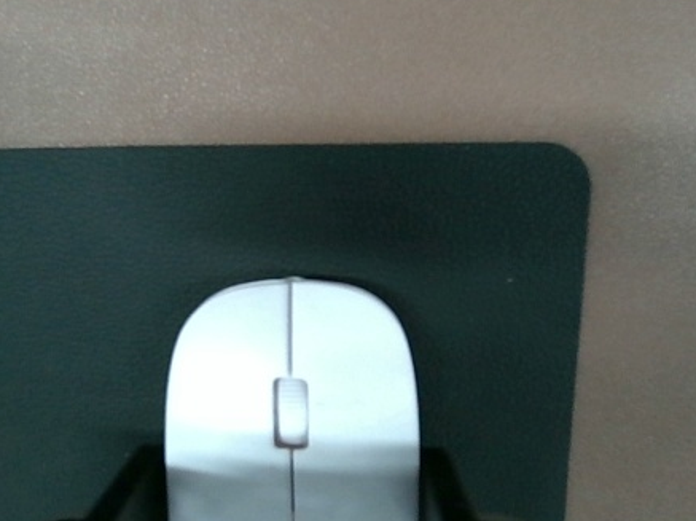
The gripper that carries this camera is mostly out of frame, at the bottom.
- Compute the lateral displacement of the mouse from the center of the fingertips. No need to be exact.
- right by 3mm
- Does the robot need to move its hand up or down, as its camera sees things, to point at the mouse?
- up
